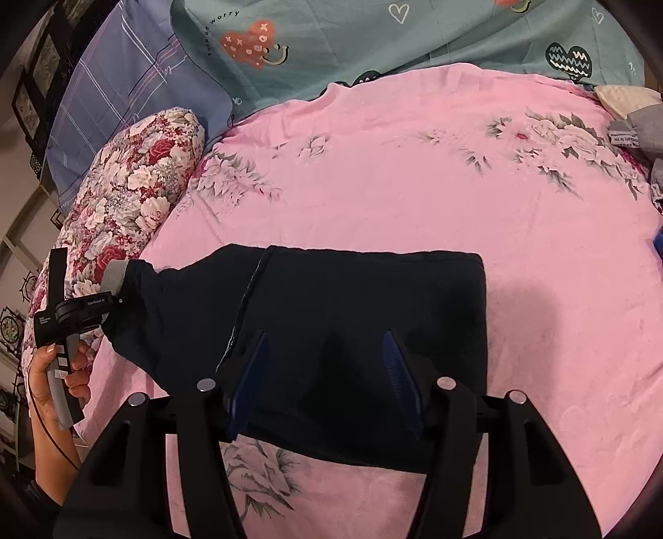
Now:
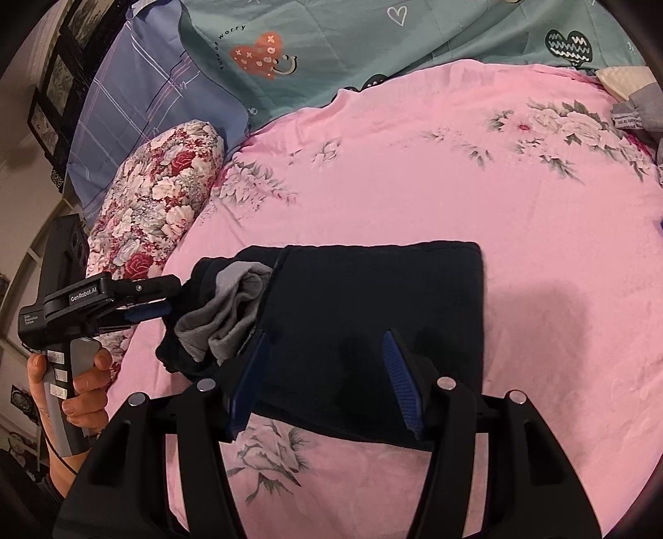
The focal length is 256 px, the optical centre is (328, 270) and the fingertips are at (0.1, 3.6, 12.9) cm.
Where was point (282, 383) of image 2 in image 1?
[268, 403]
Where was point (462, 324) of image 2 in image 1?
[466, 341]
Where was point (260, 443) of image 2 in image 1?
[245, 464]
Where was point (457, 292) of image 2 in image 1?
[458, 304]
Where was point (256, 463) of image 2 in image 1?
[242, 485]
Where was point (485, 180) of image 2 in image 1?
[482, 187]
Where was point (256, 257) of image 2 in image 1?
[236, 257]
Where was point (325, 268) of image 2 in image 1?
[314, 272]
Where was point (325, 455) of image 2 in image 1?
[318, 478]
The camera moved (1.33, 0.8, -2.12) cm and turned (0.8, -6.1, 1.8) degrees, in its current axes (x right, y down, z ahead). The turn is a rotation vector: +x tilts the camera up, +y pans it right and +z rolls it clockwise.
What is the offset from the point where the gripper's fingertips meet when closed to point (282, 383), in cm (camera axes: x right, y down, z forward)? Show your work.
Same point in image 1: (268, 403)
Lens distortion: too large to triangulate
Depth by eye ~ 17.6 cm
Right of the camera ~ -3.4 cm
Down from the camera ~ 8.5 cm
Offset = (right, down, depth) - fingertips = (-3.4, 8.5, 17.6) - (0.1, 3.6, 12.9) = (-3.5, 4.9, 4.7) cm
Between the fingers? no
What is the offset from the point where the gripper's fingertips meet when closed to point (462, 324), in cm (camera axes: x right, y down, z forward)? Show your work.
Same point in image 1: (466, 341)
Lens distortion: too large to triangulate
Depth by eye ~ 14.8 cm
Right of the camera ~ 8.8 cm
Down from the camera ~ 3.5 cm
Offset = (right, down, depth) - fingertips = (8.8, 3.5, 14.8) - (0.1, 3.6, 12.9) = (8.7, -0.1, 1.9) cm
Between the fingers? no
